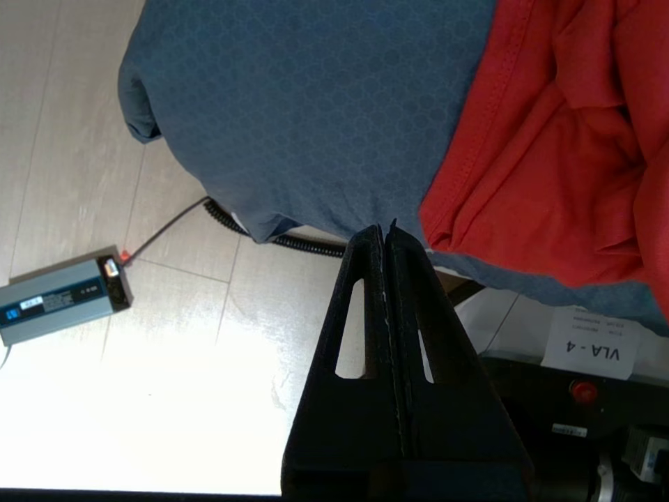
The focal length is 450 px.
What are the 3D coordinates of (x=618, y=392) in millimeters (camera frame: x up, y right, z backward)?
(-160, 321, -500)

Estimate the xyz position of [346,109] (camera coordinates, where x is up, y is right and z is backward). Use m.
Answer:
(0.065, 0.005, -0.209)

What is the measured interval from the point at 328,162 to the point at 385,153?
3.1 cm

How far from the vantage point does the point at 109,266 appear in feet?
2.496

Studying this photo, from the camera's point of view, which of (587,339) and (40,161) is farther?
(40,161)

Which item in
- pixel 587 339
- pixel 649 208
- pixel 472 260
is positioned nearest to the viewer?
pixel 649 208

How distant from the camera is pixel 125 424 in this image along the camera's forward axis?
824mm

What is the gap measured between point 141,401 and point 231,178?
0.688m

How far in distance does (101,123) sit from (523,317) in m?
0.716

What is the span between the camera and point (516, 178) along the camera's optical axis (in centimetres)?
19.5

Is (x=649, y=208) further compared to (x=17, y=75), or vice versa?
(x=17, y=75)

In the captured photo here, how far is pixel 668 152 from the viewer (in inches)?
6.01

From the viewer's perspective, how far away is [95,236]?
2.604 ft

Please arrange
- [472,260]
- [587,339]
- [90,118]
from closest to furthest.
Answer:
[472,260] → [587,339] → [90,118]

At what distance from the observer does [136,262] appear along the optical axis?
766 millimetres

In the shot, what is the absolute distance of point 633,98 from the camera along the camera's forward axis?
158mm

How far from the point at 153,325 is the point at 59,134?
0.363 m

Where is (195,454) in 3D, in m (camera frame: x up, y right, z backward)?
(-0.374, -0.257, -0.828)

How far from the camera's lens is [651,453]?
58.7 centimetres

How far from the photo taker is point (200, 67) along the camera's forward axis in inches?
8.72

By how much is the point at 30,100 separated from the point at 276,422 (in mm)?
698

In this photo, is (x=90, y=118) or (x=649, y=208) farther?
(x=90, y=118)

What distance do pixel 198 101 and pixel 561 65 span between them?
16.8 cm
